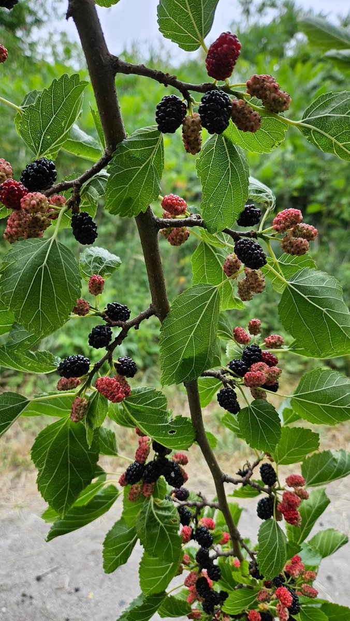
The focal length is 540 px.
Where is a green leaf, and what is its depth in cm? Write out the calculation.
Position in the image: (222, 182)
Edge pixels: (220, 230), (222, 133)
Apparent size = √((222 − 220)² + (230 − 133)²) = 97 px
True size ≈ 5.1 cm
Depth = focal length × true size ÷ apparent size = 540 × 5.1 ÷ 97 = 28.4 cm
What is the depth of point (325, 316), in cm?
31.3
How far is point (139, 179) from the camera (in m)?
0.288
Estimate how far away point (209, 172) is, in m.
0.283
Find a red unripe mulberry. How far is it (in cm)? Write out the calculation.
Position in the image: (222, 56)
Edge pixels: (214, 78), (231, 33)
Apparent size = √((231 − 214)² + (78 − 33)²) = 48 px
True size ≈ 2.4 cm
Depth = focal length × true size ÷ apparent size = 540 × 2.4 ÷ 48 = 27.0 cm
